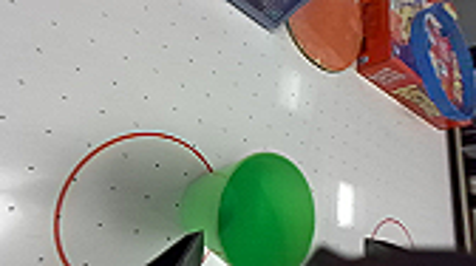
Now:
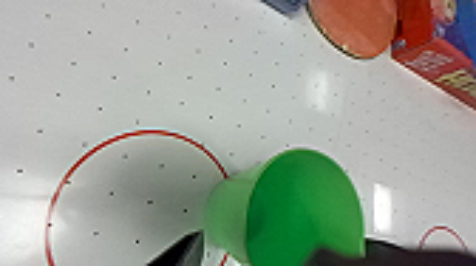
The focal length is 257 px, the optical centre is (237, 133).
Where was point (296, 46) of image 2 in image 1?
[275, 59]
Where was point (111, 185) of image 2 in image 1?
[113, 181]
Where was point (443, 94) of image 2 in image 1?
[398, 105]
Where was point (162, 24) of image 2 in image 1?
[159, 34]
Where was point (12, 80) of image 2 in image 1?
[21, 83]
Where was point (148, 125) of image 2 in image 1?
[146, 128]
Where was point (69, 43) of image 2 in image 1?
[74, 51]
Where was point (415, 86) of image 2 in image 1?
[374, 97]
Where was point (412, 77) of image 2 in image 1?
[372, 89]
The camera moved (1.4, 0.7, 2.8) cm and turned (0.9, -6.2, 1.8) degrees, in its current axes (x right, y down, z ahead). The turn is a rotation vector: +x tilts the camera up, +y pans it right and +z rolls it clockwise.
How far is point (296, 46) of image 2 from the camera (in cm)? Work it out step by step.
Match in image 1: (275, 59)
Lens distortion: small
With the camera's turn undone = (275, 59) rotated by (-0.9, 6.2, -1.8) degrees = (301, 60)
Parallax in y = 60 − 46 = 14 px
Pixels from centre = 60 − 133 = -73 px
Depth = (focal length × move down − pixels from centre × move ahead) / parallax = (257 × 0.7 − (-73) × 2.8) / 14 = (179.9 − (-204.4)) / 14 = 384.3 / 14 = 27.4 cm
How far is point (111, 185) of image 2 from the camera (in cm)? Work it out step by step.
Match in image 1: (113, 181)
Lens distortion: small
With the camera's turn undone = (113, 181) rotated by (-0.9, 6.2, -1.8) degrees = (147, 186)
Parallax in x = 147 − 111 = 36 px
Pixels from centre = 147 − 237 = -90 px
Depth = (focal length × move right − pixels from centre × move ahead) / parallax = (257 × 1.4 − (-90) × 2.8) / 36 = (359.8 − (-252)) / 36 = 611.8 / 36 = 17.0 cm
